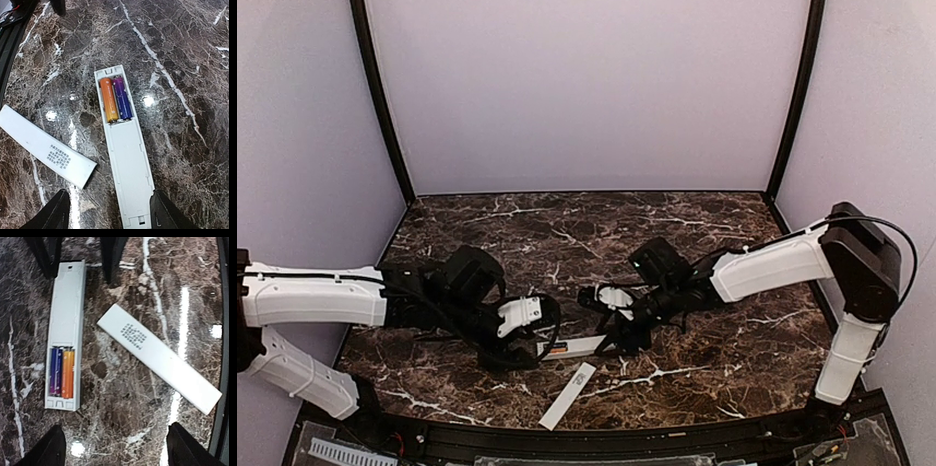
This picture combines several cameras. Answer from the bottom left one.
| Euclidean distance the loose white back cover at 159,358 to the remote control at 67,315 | 10 centimetres |
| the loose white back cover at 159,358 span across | 3 centimetres |
